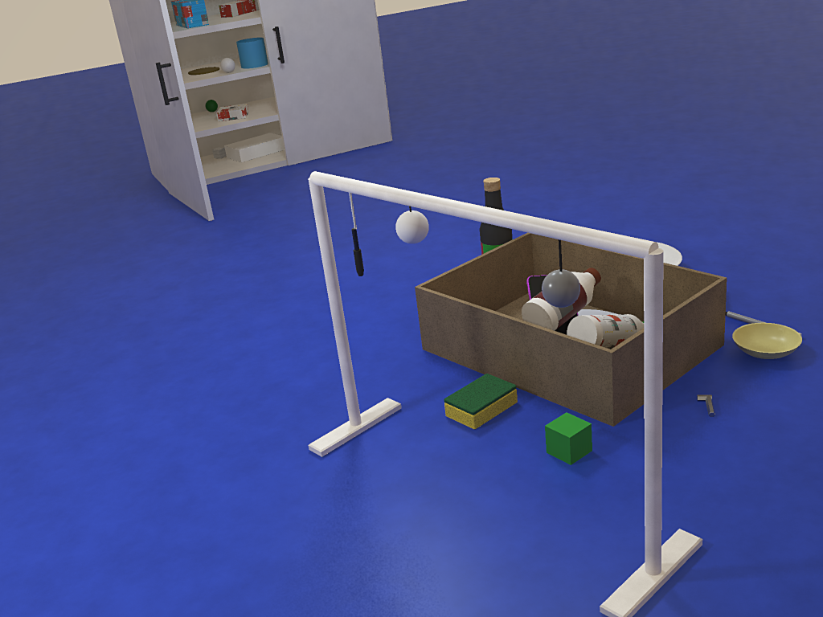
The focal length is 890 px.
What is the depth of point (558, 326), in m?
1.410
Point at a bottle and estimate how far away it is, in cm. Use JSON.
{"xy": [604, 328], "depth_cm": 132.2}
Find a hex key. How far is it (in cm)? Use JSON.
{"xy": [708, 402], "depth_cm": 128.0}
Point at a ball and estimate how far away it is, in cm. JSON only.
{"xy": [412, 226], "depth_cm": 104.6}
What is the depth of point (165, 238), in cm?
225.0
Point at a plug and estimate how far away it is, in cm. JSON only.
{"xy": [358, 254], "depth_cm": 115.9}
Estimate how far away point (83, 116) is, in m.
3.866
